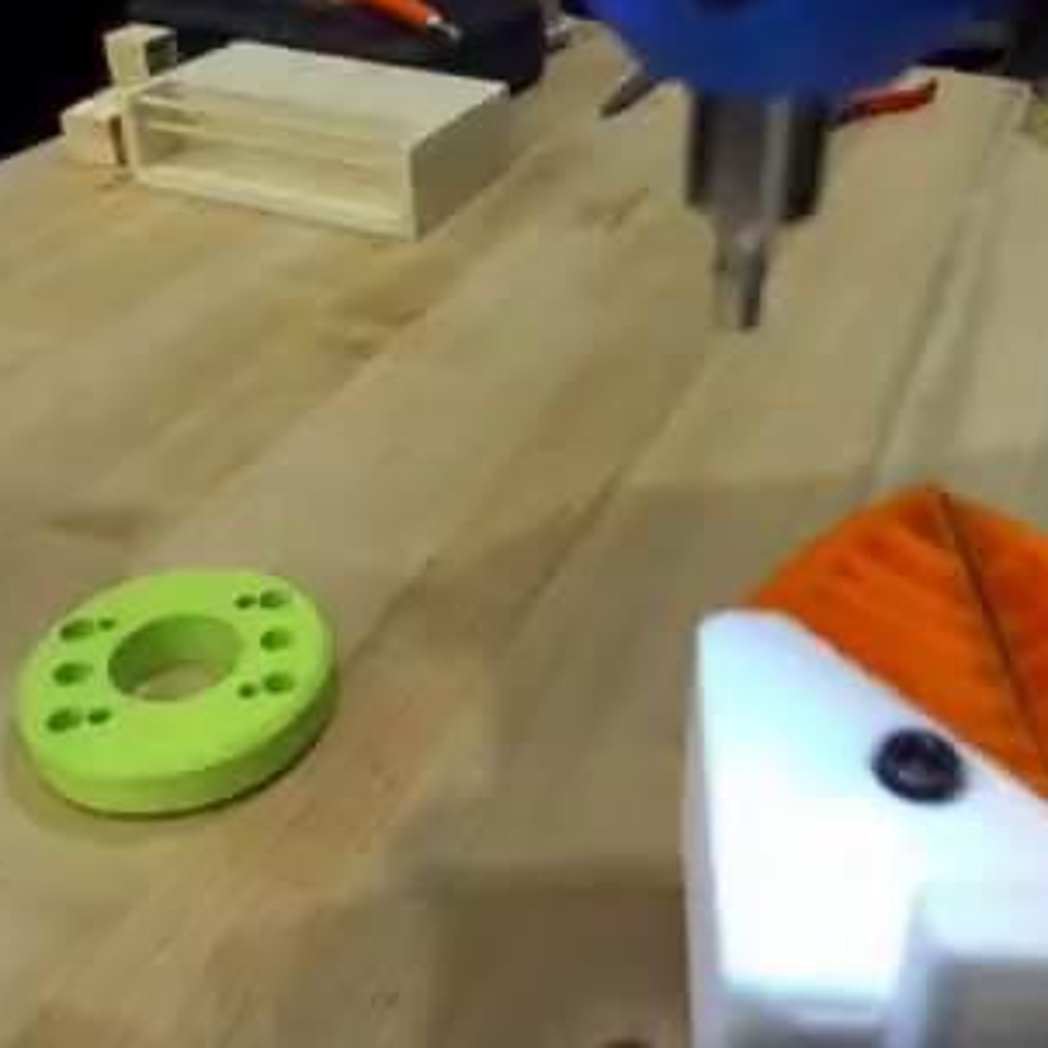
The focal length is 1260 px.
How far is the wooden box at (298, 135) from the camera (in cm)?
70.3
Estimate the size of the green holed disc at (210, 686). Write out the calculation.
True span ≈ 8.6 cm
Opposite edges: (19, 714), (335, 669)
Apparent span = √((335 − 19)² + (714 − 669)²) = 319 px
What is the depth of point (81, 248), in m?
0.65
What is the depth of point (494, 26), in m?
0.80
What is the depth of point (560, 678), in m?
0.40
